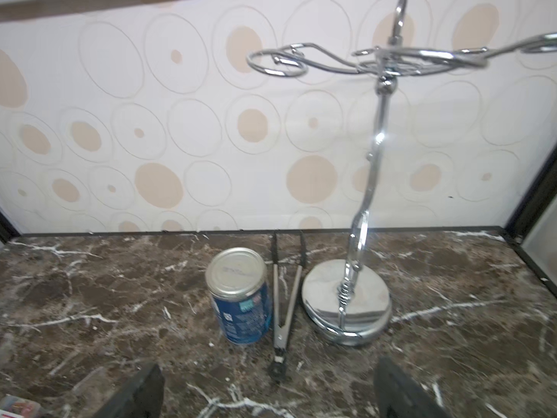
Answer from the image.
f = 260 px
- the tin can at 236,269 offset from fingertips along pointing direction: 22.9 centimeters
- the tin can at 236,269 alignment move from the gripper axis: 4.4 centimeters to the left and 11.6 centimeters down
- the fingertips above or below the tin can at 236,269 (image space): below
